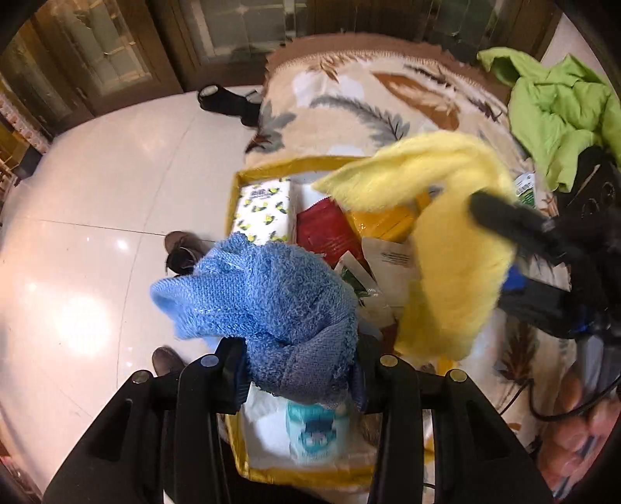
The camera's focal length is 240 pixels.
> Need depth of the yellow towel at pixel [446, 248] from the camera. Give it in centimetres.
10.0 cm.
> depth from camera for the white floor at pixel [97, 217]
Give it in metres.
It's about 0.751 m away.
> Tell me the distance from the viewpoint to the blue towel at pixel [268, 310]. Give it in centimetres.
Somewhere near 8.9 cm.
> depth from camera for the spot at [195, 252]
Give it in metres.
The camera is 0.565 m from the spot at [195, 252].
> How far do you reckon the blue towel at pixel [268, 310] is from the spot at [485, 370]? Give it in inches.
roughly 10.6 in
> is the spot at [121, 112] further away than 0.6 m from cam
Yep
